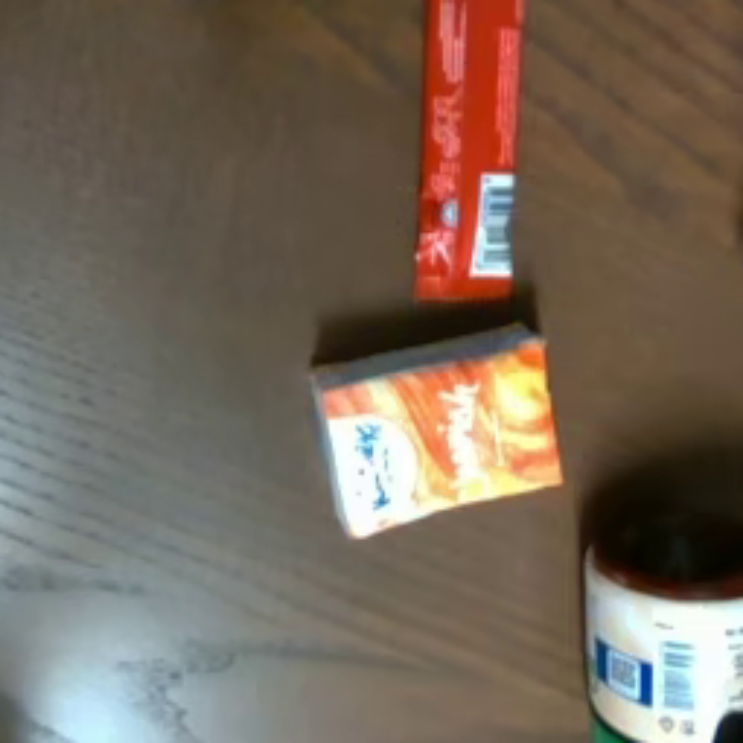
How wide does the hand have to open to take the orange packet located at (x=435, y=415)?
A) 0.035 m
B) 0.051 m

B

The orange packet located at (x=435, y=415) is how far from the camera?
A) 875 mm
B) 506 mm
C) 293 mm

C

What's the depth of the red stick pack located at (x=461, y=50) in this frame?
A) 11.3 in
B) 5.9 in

A

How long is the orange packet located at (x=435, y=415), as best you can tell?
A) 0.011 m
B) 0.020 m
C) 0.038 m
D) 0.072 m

D

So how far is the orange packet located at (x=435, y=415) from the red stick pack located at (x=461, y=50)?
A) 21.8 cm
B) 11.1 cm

B

